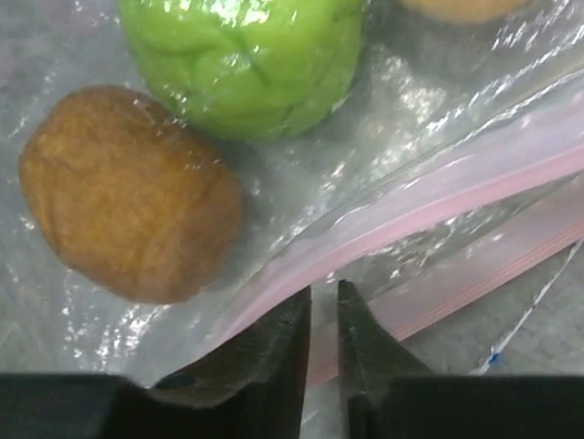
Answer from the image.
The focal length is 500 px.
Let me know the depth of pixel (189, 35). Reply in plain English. Approximately 119mm.
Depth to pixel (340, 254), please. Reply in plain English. 148mm.
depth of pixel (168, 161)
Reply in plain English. About 136mm from the camera.
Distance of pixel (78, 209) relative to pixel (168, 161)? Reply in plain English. It's about 26mm.
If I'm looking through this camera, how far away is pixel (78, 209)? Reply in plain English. I'd estimate 135mm.
